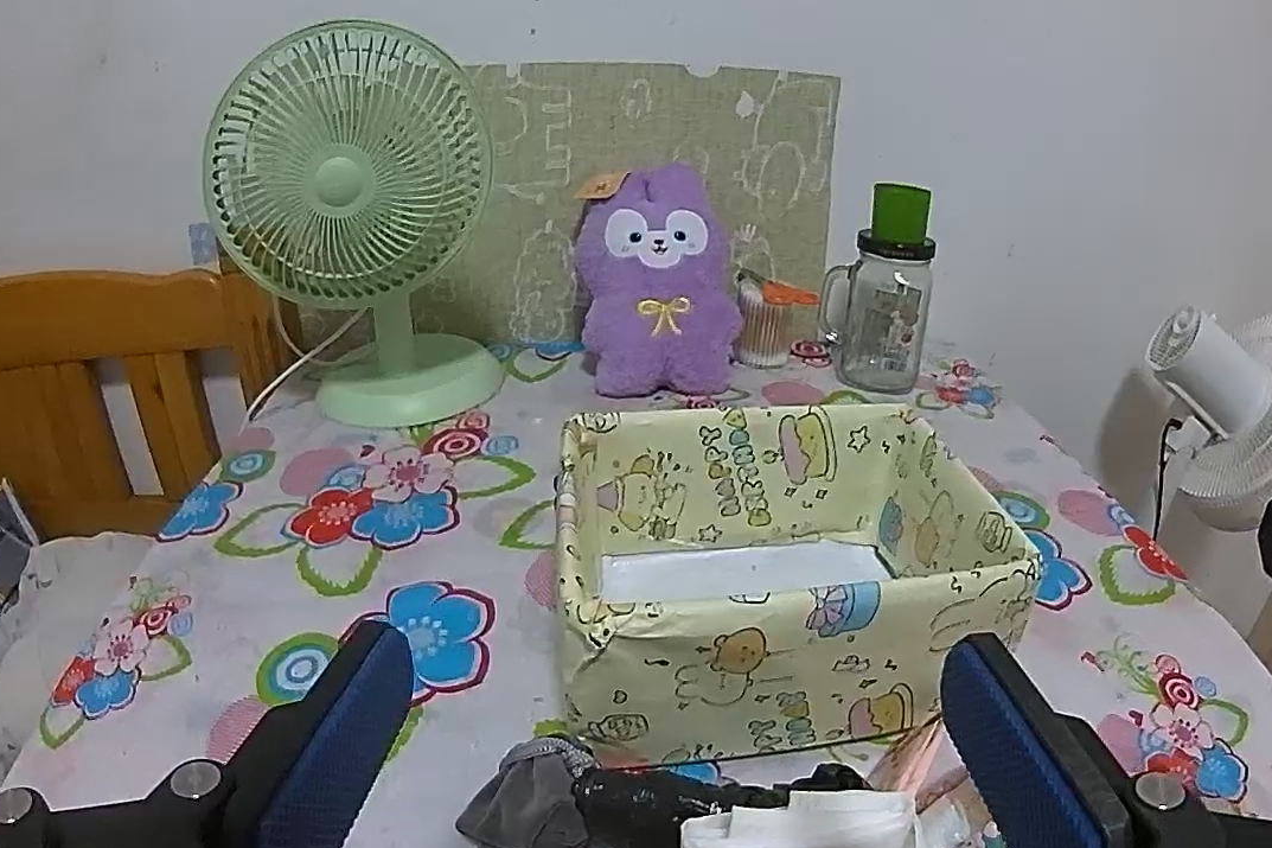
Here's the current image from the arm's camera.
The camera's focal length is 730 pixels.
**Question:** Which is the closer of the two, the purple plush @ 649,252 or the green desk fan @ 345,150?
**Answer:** the green desk fan

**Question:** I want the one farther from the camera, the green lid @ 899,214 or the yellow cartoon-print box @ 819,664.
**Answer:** the green lid

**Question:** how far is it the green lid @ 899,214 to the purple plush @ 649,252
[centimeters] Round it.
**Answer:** approx. 22 cm

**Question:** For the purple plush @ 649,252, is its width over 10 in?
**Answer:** no

